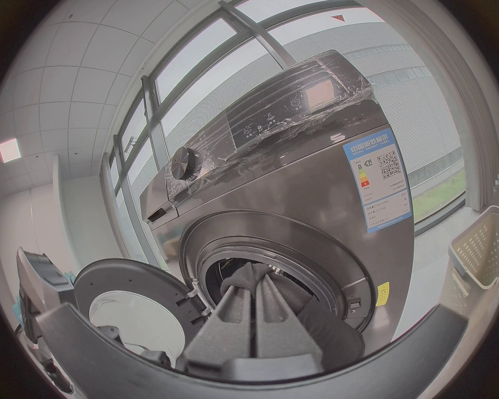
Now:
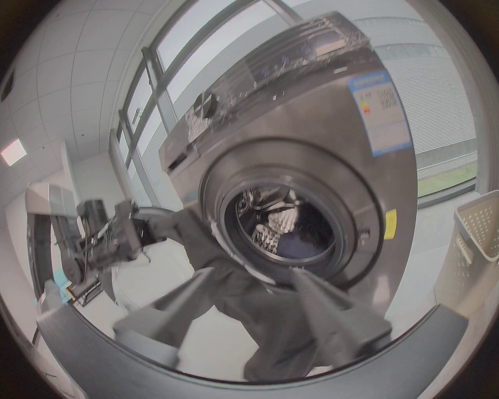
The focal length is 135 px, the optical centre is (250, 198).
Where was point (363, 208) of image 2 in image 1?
[354, 282]
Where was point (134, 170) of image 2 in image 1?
[122, 198]
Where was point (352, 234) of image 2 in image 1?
[342, 305]
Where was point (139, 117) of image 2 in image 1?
[132, 146]
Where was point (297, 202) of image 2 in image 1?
hidden
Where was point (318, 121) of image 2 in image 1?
[305, 197]
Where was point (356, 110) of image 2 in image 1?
[351, 183]
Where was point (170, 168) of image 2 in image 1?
[150, 219]
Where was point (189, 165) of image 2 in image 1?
[167, 221]
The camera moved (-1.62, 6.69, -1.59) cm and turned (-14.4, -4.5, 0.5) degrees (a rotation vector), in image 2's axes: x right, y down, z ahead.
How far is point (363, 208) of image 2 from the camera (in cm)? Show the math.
Match in image 1: (354, 282)
Lens distortion: too large to triangulate
Estimated depth ≈ 17.8 cm
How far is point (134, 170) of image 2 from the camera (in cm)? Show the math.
Match in image 1: (122, 198)
Lens distortion: too large to triangulate
Estimated depth ≈ 213.8 cm
